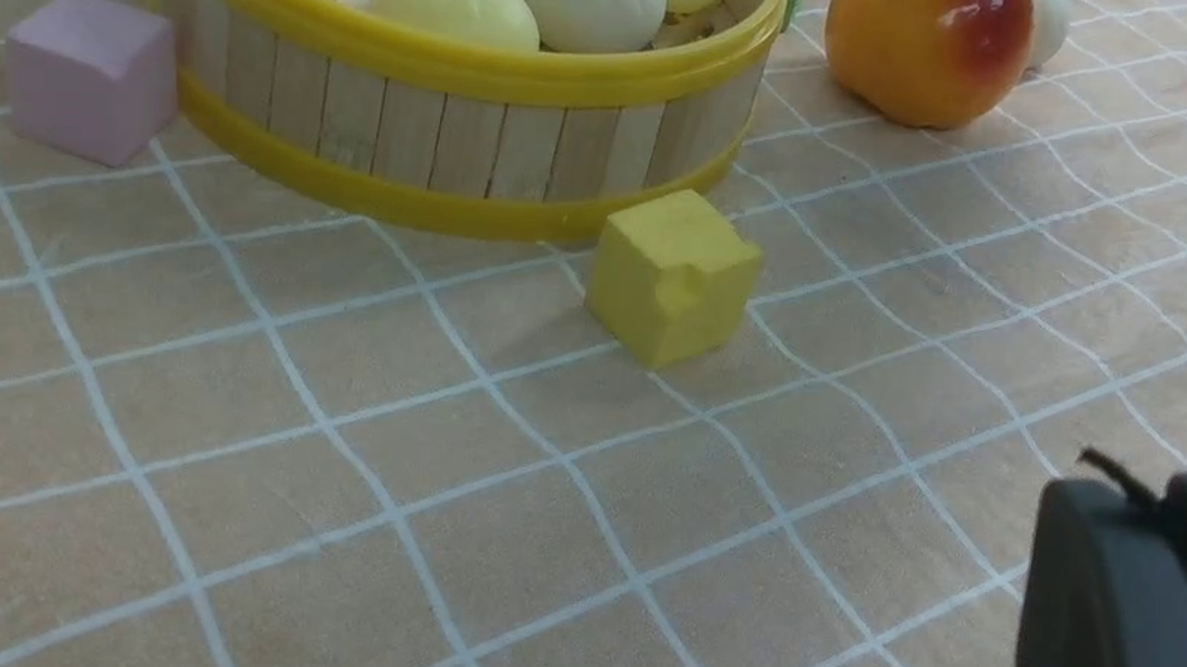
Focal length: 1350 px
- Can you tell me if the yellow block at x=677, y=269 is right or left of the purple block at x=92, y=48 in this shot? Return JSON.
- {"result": "right"}
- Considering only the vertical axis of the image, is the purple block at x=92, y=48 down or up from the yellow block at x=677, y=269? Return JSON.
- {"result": "up"}
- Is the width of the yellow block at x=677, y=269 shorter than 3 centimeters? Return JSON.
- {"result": false}
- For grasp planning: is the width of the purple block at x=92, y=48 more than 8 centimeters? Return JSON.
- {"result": false}
